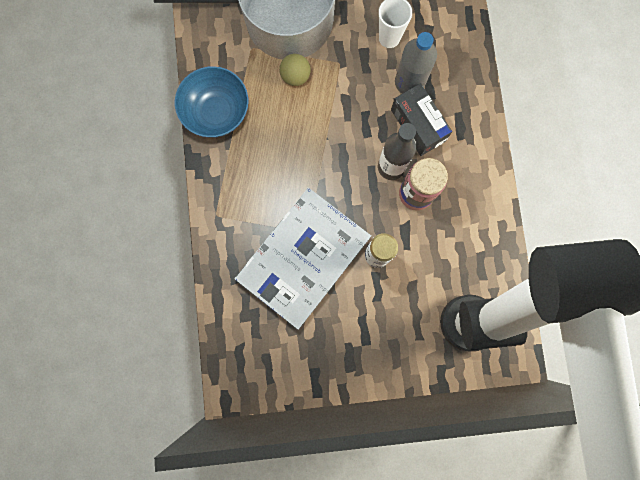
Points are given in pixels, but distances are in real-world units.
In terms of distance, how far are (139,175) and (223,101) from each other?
734 millimetres

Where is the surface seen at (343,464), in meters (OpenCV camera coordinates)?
(0.071, 0.680, 1.744)

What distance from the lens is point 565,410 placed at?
857mm

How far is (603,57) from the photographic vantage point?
75.84 inches

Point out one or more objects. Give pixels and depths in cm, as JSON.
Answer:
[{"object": "book", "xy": [303, 258], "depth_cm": 118.2}, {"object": "box", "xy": [422, 118], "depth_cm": 117.7}]

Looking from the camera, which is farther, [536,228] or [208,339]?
[536,228]

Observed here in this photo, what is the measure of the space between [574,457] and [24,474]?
1668 millimetres

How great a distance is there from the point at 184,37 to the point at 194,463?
0.897 meters

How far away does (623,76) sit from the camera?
1.917 meters

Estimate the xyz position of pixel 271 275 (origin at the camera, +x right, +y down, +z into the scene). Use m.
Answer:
(-0.099, 0.073, 1.177)

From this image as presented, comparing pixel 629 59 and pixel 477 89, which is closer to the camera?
pixel 477 89

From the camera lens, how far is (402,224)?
3.988 feet

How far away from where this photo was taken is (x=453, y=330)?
114.9 centimetres

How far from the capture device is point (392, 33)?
1193 millimetres

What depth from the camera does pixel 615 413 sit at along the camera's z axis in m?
0.619

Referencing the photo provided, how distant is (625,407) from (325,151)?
2.585 feet

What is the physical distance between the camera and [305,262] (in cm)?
118.1

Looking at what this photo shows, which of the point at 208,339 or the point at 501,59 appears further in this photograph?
the point at 501,59
